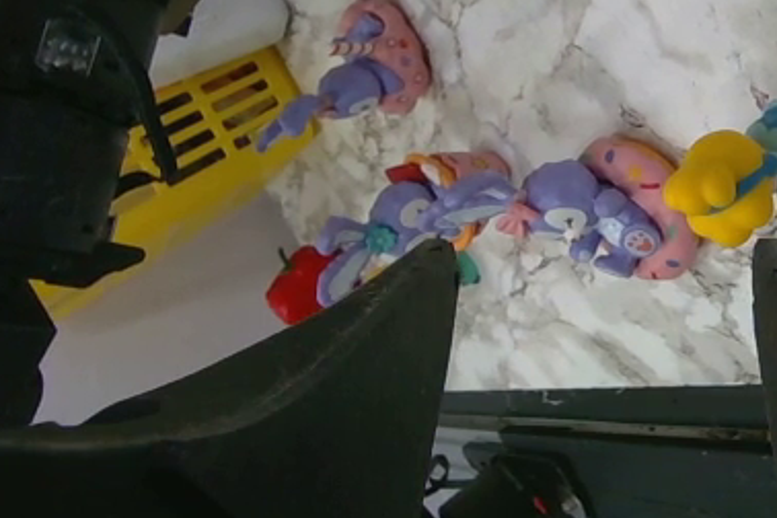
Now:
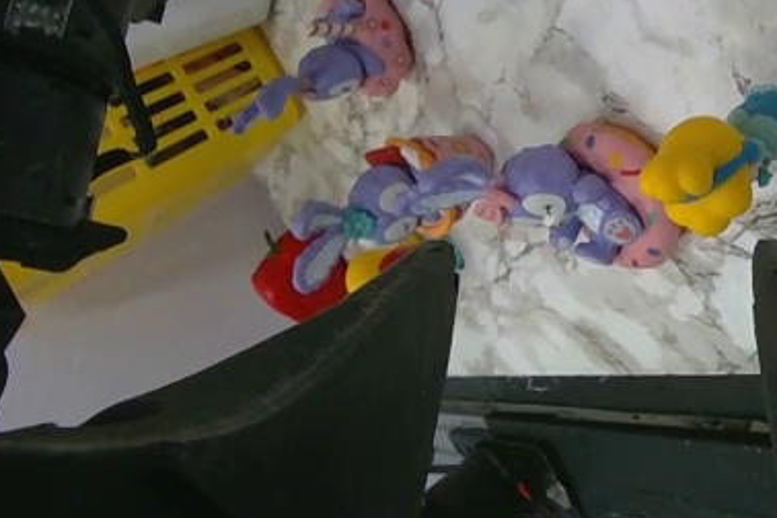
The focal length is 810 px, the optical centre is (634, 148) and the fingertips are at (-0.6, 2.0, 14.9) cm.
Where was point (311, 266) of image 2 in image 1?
[334, 281]
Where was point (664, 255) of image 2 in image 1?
[683, 267]
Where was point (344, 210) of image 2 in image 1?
[365, 226]
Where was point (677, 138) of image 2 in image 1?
[699, 151]
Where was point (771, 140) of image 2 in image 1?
out of view
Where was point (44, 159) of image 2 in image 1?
[64, 191]
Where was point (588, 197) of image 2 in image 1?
[608, 210]
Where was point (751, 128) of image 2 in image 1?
[770, 141]
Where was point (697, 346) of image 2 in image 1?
[715, 357]
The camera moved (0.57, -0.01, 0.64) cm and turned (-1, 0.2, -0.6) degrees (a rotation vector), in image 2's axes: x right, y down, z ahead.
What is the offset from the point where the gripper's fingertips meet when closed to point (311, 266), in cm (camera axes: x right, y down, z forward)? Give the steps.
Match in image 1: (334, 281)
Lens distortion: small
Corrected for the turn = (334, 281) rotated by (1, -0.2, 0.6) degrees = (330, 264)
Disparity in x = 330 - 311 = 19 px
Pixels from centre = 330 - 634 = -304 px
Depth = (focal length × move right - pixels from centre × move ahead) / disparity = (810 × 0.57 - (-304) × 0.64) / 19 = (461.7 - (-194.56)) / 19 = 656.26 / 19 = 34.5 cm
Right of the camera = (x - centre x) × depth / focal length = (311 - 634) × 34.5 / 810 = -13.8 cm
Down from the camera = (y - centre y) × depth / focal length = (266 - 148) × 34.5 / 810 = 5.0 cm
Offset = (right, down, depth) - fingertips = (-13.8, 5.0, 34.5) - (-0.6, 2.0, 14.9) = (-13.2, 3.0, 19.6) cm
Between the fingers? no
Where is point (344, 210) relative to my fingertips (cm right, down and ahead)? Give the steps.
Match in image 1: (365, 226)
Lens distortion: small
Corrected for the turn = (365, 226) rotated by (1, -0.2, 0.6) degrees = (362, 209)
Disparity in x = 362 - 344 = 18 px
Pixels from centre = 362 - 634 = -272 px
Depth = (focal length × move right - pixels from centre × move ahead) / disparity = (810 × 0.57 - (-272) × 0.64) / 18 = (461.7 - (-174.08)) / 18 = 635.78 / 18 = 35.3 cm
Right of the camera = (x - centre x) × depth / focal length = (344 - 634) × 35.3 / 810 = -12.6 cm
Down from the camera = (y - centre y) × depth / focal length = (210 - 148) × 35.3 / 810 = 2.7 cm
Offset = (right, down, depth) - fingertips = (-12.6, 2.7, 35.3) - (-0.6, 2.0, 14.9) = (-12.0, 0.7, 20.4) cm
Between the fingers? no
